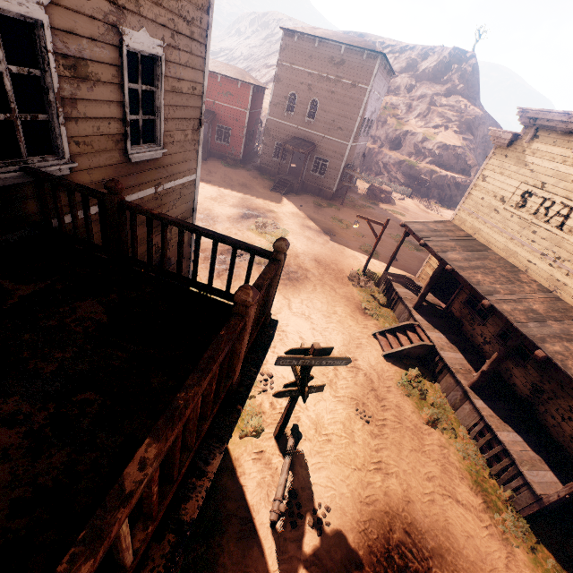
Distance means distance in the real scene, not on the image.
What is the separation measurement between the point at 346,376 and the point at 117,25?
9732 millimetres

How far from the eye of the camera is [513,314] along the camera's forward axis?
800 centimetres

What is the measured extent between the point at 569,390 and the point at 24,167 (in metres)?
12.8

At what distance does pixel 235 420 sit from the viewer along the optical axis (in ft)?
7.87

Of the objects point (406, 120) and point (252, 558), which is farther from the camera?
point (406, 120)

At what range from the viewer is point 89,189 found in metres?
3.14

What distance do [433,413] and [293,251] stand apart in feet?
34.4

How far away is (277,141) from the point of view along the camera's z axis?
1032 inches

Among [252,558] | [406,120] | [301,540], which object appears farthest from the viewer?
[406,120]

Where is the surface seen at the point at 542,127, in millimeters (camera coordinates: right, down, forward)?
(8887, -5525, 9961)

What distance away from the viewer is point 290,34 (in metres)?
22.4

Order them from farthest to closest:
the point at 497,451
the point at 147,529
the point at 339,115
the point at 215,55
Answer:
the point at 215,55
the point at 339,115
the point at 497,451
the point at 147,529

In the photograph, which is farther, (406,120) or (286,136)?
(406,120)

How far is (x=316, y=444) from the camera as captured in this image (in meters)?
7.51

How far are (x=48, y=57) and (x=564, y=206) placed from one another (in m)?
12.8

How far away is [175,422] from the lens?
136 centimetres

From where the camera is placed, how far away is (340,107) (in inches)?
910

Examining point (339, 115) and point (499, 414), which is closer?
point (499, 414)

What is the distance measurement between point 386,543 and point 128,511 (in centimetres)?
740

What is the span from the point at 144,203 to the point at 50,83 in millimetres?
2402

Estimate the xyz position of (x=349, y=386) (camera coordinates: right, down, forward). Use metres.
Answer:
(2.07, 3.27, 9.38)

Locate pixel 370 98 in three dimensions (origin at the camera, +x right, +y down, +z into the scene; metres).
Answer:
(6.79, -15.22, 23.25)

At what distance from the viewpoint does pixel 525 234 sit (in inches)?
397
